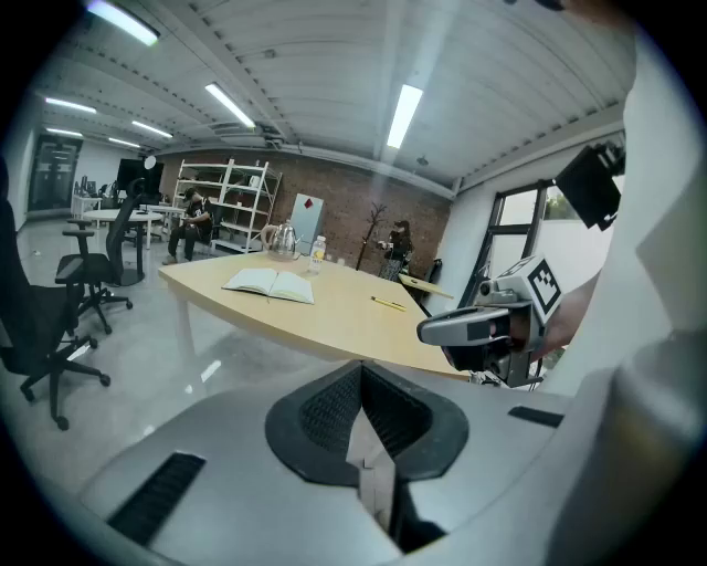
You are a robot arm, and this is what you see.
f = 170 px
pixel (505, 262) depth from viewpoint	1.9 m
closer to camera (pixel (293, 150) vs pixel (331, 127))	Pixel (331, 127)
distance camera to pixel (410, 210)	3.3 m
pixel (468, 301)/pixel (249, 157) farther from lens	Pixel (249, 157)
pixel (413, 167) depth (from camera)	3.0 m
3D dist pixel (249, 157) to pixel (505, 262)	5.6 m
pixel (293, 150) → pixel (331, 127) length	1.0 m
